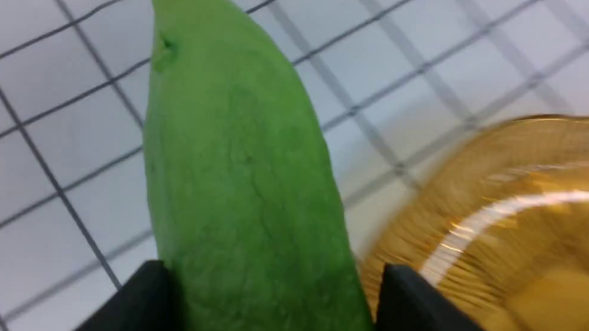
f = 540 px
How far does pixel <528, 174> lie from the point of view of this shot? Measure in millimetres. That's 259mm.
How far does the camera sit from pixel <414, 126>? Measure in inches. 11.4in.
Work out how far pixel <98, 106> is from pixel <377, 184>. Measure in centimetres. It's about 14.6cm.
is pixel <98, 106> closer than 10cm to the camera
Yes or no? No
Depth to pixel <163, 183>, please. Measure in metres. Approximately 0.107m.
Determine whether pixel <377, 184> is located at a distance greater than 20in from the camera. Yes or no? No
